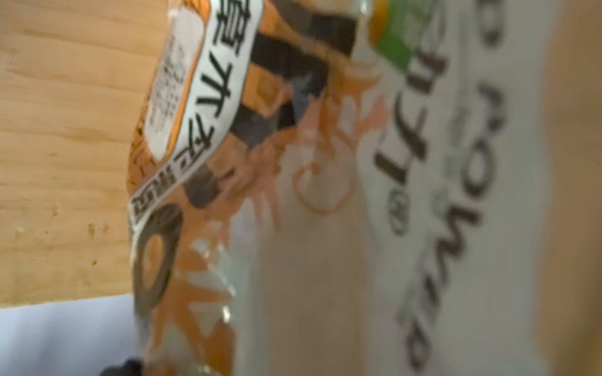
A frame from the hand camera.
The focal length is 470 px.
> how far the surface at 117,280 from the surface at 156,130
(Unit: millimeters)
147
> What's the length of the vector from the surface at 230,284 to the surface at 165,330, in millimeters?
19
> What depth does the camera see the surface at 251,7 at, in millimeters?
101
